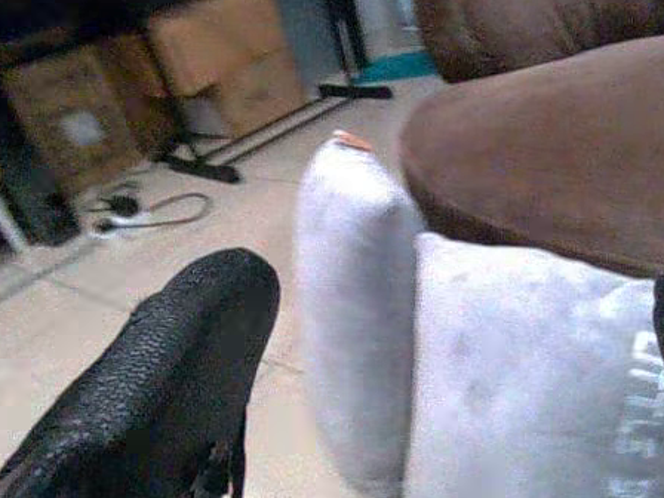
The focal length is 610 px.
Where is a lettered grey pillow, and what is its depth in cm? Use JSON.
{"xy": [359, 221], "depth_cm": 57.1}
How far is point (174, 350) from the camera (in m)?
0.07
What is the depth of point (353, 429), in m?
0.69
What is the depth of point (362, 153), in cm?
69.3
